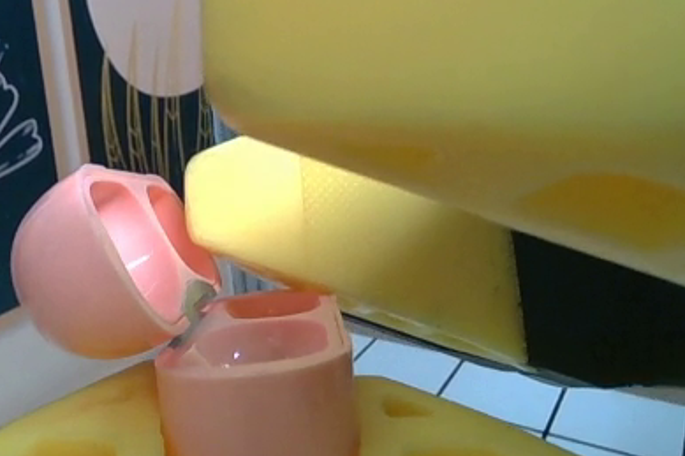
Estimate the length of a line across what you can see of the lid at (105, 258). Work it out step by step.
Real size ≈ 2.1 cm
Opposite edges: (56, 184), (162, 344)
Apparent size = √((162 − 56)² + (344 − 184)²) = 192 px
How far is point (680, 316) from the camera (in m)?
0.107
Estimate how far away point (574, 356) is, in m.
0.116
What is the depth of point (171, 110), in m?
0.824
